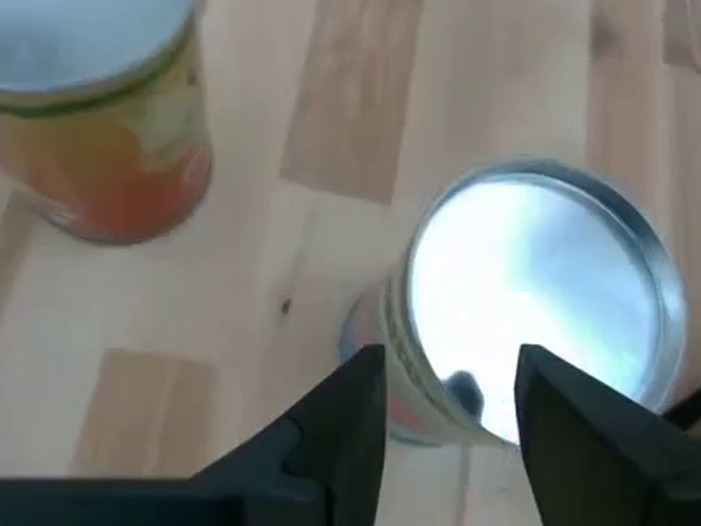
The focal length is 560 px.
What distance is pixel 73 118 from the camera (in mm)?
131

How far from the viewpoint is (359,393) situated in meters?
0.080

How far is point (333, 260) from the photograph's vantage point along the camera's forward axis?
211 millimetres

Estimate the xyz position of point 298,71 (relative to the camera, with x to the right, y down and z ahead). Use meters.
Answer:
(-0.021, -0.079, 0.236)

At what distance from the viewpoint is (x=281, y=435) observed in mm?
67

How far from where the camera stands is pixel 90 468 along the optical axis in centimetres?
17.6

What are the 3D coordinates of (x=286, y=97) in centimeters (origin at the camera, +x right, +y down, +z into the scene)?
(-2.5, -6.7, 23.1)

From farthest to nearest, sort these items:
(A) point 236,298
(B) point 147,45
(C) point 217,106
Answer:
(C) point 217,106 > (A) point 236,298 > (B) point 147,45

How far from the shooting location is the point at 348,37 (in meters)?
0.246

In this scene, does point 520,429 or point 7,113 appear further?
point 7,113

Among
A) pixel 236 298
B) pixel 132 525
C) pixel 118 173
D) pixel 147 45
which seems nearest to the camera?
pixel 132 525

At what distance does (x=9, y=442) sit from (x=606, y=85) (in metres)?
0.283

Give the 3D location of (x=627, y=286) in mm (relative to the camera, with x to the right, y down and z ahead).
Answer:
(62, 5, 119)

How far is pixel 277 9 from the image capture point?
244 mm

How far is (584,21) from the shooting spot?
277 mm

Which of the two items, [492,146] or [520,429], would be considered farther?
[492,146]

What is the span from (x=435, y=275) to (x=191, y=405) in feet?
0.359

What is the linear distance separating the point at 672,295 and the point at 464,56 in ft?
0.560

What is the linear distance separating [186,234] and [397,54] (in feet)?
0.400

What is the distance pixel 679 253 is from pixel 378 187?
0.141m

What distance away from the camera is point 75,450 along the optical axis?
17.7 centimetres

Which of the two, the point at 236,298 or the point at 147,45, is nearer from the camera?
the point at 147,45
